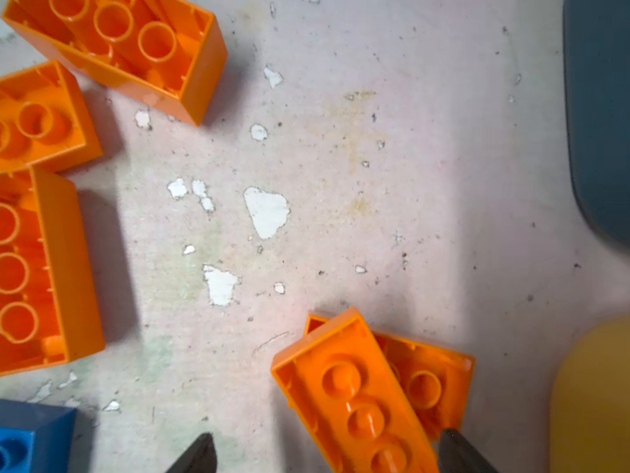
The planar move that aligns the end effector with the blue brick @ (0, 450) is 4.3 inches to the left and 0.3 inches down.
